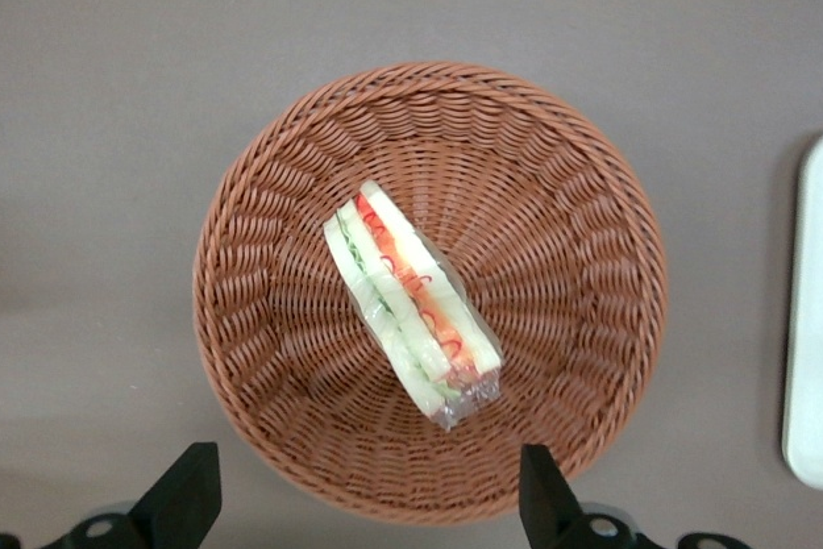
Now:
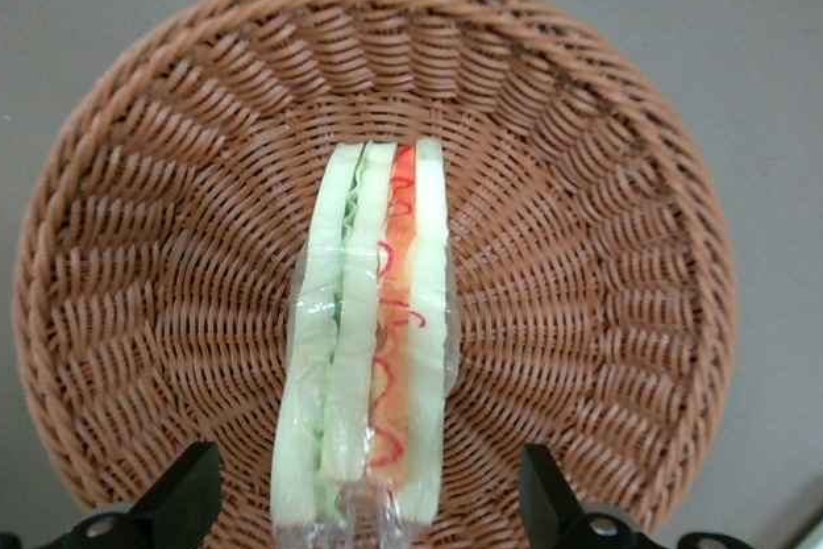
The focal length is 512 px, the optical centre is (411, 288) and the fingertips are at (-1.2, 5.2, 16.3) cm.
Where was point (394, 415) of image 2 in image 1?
[446, 331]
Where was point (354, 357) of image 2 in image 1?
[408, 319]
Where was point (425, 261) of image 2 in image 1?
[409, 247]
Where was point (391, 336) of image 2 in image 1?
[419, 296]
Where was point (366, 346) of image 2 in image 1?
[410, 310]
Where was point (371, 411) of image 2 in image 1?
[435, 337]
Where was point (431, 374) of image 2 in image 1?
[450, 298]
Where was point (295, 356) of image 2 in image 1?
[382, 340]
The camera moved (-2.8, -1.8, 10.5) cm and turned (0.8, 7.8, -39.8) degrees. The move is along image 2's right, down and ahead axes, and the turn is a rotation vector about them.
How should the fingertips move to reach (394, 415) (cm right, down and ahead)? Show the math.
Same point in image 1: (446, 331)
Lens distortion: small
Corrected for the turn = (446, 331) rotated by (-0.8, -7.8, 39.8) degrees = (343, 327)
Shift in y = 327 - 415 = -88 px
Pixels from centre = 327 - 288 = 39 px
Depth = (focal length × move down - pixels from centre × move ahead) / shift = (512 × (-1.8) - 39 × 10.5) / (-88) = (-921.6 - 409.5) / (-88) = -1331.1 / (-88) = 15.1 cm
Right of the camera = (x - centre x) × depth / focal length = (394 - 411) × 15.1 / 512 = -0.5 cm
Down from the camera = (y - centre y) × depth / focal length = (415 - 288) × 15.1 / 512 = 3.7 cm
Offset = (right, down, depth) - fingertips = (-0.5, 3.7, 15.1) - (-1.2, 5.2, 16.3) = (0.7, -1.5, -1.2) cm
Between the fingers? maybe
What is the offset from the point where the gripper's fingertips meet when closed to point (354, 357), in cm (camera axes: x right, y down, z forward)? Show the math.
Same point in image 1: (408, 319)
Lens distortion: small
Corrected for the turn = (408, 319) rotated by (-0.8, -7.8, 39.8) degrees = (321, 293)
Shift in y = 293 - 357 = -64 px
Pixels from centre = 293 - 288 = 5 px
Depth = (focal length × move down - pixels from centre × move ahead) / shift = (512 × (-1.8) - 5 × 10.5) / (-64) = (-921.6 - 52.5) / (-64) = -974.1 / (-64) = 15.2 cm
Right of the camera = (x - centre x) × depth / focal length = (354 - 411) × 15.2 / 512 = -1.7 cm
Down from the camera = (y - centre y) × depth / focal length = (357 - 288) × 15.2 / 512 = 2.0 cm
Offset = (right, down, depth) - fingertips = (-1.7, 2.0, 15.2) - (-1.2, 5.2, 16.3) = (-0.5, -3.2, -1.1) cm
Between the fingers? no
